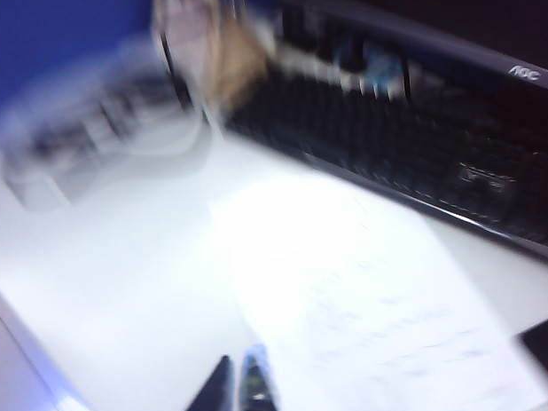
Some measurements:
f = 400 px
If you measured straight from the spot at (76, 52) to the spot at (56, 14) with a ruler, what would you get? Report lengths in inches.
2.2in
Taking the spot at (387, 176) as the reference, how far behind it is the spot at (310, 63) in depth? Report lengths in inches.
6.1in
Verify: the spot at (323, 304) has smaller depth from the camera than the spot at (56, 14).
yes
